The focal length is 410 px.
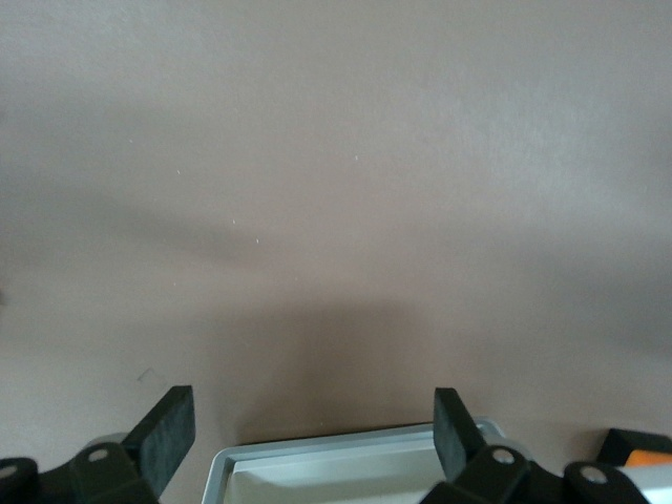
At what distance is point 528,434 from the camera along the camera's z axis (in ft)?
1.408

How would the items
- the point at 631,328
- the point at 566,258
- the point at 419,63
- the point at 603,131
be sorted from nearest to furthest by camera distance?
the point at 419,63, the point at 603,131, the point at 566,258, the point at 631,328

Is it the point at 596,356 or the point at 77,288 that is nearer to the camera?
the point at 77,288

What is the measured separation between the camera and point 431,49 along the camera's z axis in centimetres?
31.2

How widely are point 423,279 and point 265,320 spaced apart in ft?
0.492

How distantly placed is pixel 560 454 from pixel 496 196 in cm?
30.1

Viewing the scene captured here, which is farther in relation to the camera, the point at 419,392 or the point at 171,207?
the point at 419,392

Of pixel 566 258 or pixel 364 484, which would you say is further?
pixel 364 484

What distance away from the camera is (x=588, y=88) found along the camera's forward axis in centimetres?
32.7

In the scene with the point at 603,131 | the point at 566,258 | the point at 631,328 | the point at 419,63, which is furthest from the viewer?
the point at 631,328

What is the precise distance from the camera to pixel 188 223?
0.344 meters

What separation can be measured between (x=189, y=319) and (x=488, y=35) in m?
0.345

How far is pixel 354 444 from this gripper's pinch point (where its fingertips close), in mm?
269

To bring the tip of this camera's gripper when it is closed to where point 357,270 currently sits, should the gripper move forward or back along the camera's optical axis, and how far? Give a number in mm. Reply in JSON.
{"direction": "forward", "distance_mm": 200}

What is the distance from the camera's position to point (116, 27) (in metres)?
0.297

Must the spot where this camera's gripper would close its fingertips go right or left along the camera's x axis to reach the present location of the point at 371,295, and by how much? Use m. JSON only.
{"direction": "right", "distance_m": 0.039}

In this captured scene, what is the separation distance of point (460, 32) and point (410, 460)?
0.387 meters

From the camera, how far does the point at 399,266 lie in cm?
36.5

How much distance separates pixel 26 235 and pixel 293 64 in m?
0.265

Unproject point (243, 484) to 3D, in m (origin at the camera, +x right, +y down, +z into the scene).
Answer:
(-0.092, 0.218, 0.386)

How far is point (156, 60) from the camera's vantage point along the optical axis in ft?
1.001

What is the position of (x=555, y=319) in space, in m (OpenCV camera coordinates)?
(0.209, 0.061, 0.390)

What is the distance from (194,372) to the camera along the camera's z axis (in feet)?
1.272

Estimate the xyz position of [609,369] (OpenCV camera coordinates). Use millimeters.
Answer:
(275, 114, 410)

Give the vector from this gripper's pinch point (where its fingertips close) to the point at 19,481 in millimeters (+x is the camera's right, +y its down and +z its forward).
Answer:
(-63, -11, -71)

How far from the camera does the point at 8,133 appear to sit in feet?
1.036

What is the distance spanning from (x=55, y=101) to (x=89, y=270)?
0.138 metres
